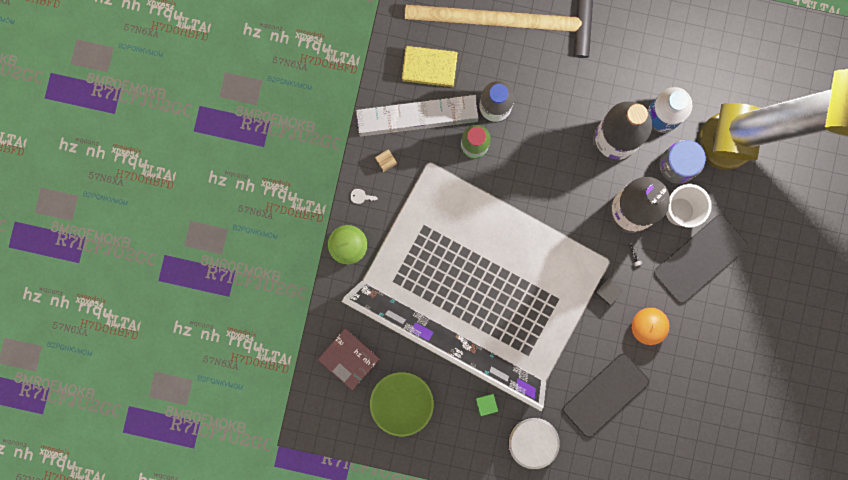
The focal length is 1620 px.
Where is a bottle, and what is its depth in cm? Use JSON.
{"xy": [622, 131], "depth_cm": 255.4}
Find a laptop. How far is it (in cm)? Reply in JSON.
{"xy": [480, 283], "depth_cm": 275.0}
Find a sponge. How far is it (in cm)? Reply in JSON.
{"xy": [429, 66], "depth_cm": 275.7}
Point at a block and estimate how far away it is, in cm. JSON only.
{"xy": [609, 291], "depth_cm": 272.8}
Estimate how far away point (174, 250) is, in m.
3.528
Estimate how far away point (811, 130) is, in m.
2.372
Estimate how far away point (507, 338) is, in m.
2.742
